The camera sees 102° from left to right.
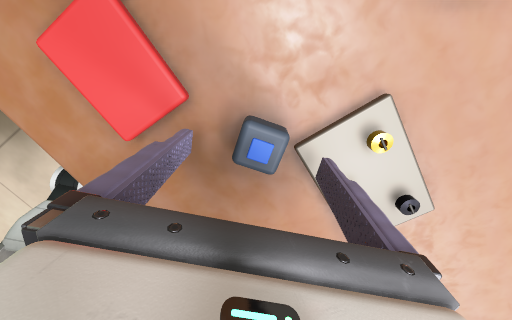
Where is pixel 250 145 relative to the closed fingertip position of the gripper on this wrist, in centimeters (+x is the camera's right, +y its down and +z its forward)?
(-0.6, -1.0, 1.5)

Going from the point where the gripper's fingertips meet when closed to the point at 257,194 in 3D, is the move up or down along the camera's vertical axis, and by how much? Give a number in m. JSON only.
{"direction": "down", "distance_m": 0.054}

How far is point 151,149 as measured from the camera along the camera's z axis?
0.142m

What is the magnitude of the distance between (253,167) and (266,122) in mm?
53

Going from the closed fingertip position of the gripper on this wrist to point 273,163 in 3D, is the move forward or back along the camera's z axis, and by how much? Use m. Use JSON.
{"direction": "forward", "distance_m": 0.026}

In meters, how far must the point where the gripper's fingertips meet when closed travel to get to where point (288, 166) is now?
0.082

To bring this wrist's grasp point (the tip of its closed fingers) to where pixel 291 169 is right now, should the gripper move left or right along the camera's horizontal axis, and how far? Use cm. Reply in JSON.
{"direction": "right", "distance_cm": 4.7}

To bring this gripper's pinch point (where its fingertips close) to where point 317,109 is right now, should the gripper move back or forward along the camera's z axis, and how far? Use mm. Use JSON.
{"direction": "forward", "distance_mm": 38}

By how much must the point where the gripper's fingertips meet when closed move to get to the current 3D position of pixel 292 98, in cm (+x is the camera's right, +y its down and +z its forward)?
(4.2, -6.7, 3.4)

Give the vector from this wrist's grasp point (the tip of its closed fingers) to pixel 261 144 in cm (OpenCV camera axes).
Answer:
(0.5, -1.1, 1.3)

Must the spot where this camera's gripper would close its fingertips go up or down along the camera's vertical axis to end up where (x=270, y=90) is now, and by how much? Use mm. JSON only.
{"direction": "up", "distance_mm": 75}

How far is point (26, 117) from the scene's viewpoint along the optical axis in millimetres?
261

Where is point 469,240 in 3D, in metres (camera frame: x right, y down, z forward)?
(0.325, 0.122, 0.316)

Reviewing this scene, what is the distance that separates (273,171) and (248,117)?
0.067 meters

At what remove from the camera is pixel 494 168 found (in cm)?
26.9

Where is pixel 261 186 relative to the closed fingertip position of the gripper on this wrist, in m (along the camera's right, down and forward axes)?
(0.007, 0.042, 0.082)

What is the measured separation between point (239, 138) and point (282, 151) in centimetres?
4.9

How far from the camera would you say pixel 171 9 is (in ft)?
0.696

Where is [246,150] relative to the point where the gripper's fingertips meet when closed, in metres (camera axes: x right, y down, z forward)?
(-0.011, -0.005, 0.021)

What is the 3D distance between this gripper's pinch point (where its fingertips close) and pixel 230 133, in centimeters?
6.8
